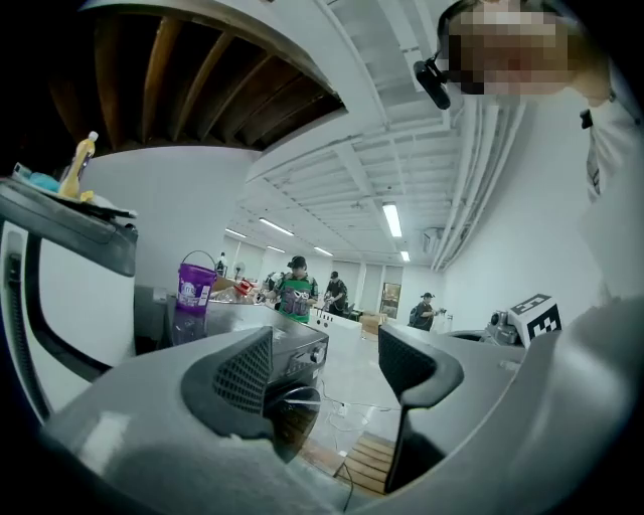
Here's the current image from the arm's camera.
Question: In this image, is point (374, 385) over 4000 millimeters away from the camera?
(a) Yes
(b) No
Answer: b

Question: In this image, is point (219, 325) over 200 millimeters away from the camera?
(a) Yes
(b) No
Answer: a

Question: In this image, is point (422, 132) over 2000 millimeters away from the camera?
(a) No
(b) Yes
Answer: a

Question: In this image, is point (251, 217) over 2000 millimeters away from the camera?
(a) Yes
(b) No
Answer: a

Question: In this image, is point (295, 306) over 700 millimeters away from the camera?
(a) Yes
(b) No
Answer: a

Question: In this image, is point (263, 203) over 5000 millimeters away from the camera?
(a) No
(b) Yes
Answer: a

